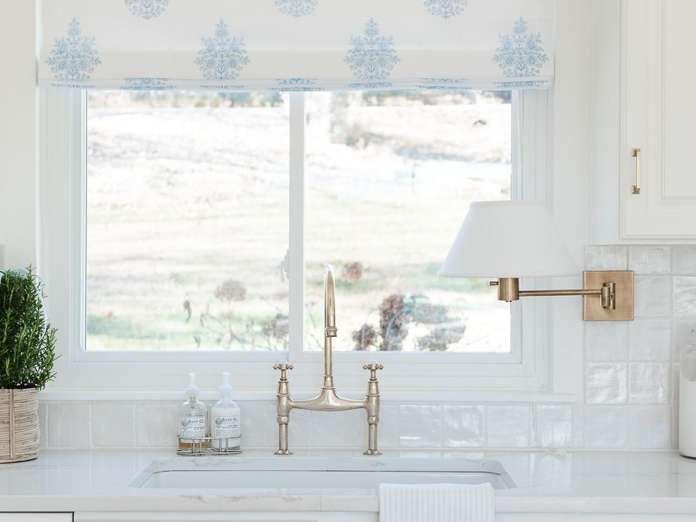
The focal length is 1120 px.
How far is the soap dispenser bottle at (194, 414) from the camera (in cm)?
261.5
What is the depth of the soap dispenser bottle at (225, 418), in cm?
262.5
